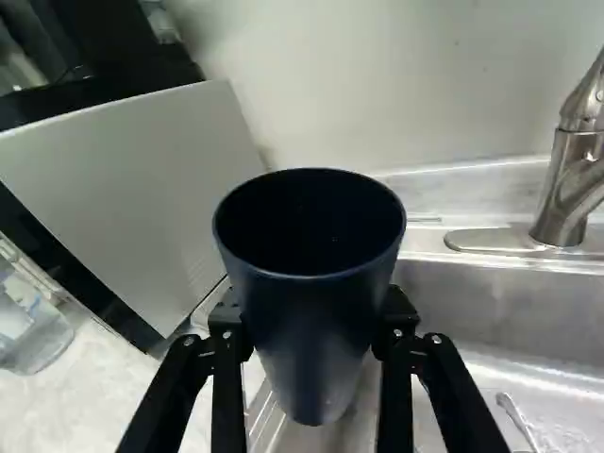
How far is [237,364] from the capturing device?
0.107 meters

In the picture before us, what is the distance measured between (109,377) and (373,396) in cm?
39.6

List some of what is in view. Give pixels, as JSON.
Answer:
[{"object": "dark blue cup", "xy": [316, 316]}]

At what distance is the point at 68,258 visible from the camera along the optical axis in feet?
0.775

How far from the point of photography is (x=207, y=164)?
1.223 ft

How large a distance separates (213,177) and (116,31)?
22.0cm

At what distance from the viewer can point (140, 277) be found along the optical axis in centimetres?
29.6

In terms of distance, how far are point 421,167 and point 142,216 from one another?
45.1cm

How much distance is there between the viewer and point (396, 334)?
121 millimetres

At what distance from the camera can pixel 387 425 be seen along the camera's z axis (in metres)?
0.083

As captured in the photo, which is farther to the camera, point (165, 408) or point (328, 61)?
point (328, 61)

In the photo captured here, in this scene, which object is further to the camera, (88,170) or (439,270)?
(439,270)

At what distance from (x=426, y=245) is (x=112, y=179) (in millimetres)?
453

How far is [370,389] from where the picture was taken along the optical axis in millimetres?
326

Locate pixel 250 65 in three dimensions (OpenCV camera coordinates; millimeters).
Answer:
(-118, -339, 439)

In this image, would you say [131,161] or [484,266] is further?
[484,266]

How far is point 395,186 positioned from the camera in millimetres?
435

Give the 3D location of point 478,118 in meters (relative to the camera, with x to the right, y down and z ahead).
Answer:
(0.261, -0.185, 0.344)
